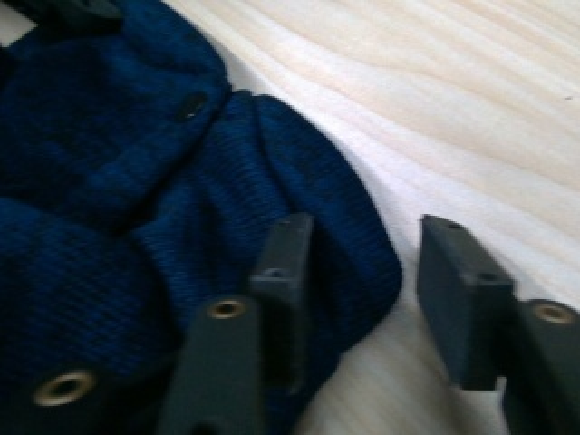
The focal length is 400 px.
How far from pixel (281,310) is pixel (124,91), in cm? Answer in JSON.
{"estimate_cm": 8.6}
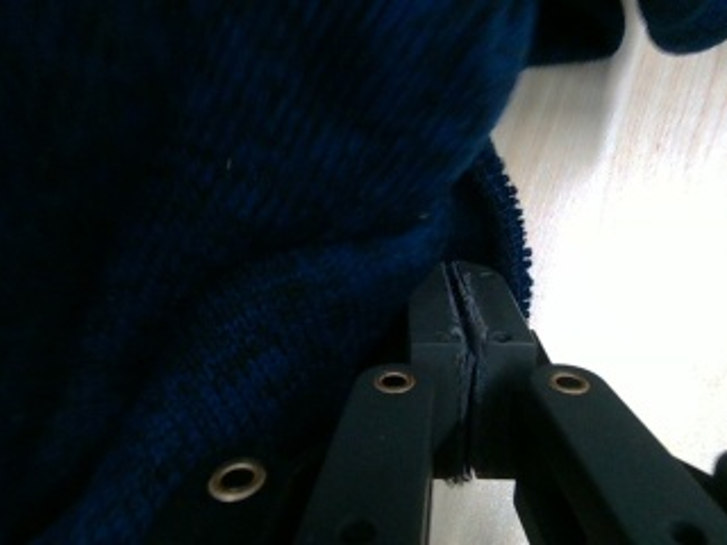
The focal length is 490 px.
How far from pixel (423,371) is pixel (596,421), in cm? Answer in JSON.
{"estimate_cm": 2.5}
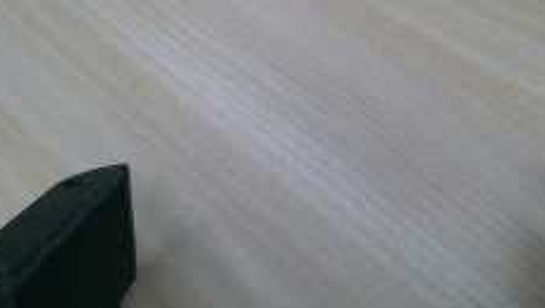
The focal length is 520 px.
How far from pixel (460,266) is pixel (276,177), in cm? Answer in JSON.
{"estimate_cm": 4.2}
